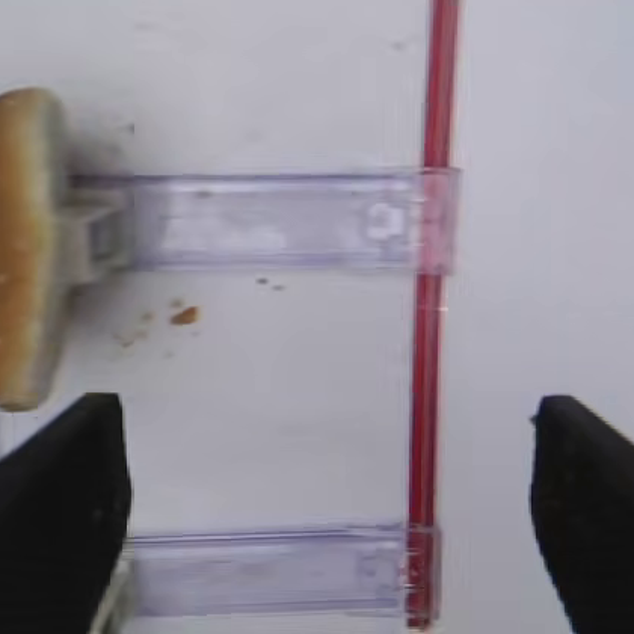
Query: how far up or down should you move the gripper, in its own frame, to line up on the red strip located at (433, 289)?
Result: down by 3.8 centimetres
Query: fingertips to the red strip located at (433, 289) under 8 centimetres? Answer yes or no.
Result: no
